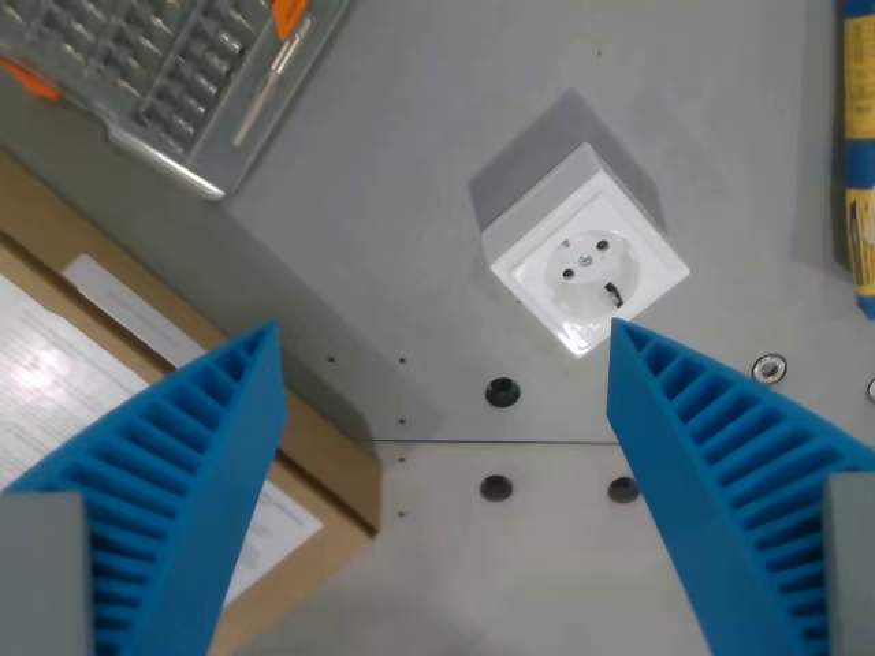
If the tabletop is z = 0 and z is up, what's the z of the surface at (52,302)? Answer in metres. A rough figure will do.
0.06 metres.
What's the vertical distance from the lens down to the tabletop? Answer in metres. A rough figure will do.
0.37 metres.
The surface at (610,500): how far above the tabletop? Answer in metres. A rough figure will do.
0.00 metres.
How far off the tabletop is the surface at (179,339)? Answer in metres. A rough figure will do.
0.04 metres.
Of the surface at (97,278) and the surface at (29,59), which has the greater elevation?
The surface at (97,278).
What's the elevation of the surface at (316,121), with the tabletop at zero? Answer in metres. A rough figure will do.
0.00 metres.
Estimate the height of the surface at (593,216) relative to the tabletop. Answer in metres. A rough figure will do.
0.05 metres.
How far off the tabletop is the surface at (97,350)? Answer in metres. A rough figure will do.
0.06 metres.
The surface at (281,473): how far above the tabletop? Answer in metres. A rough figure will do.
0.06 metres.
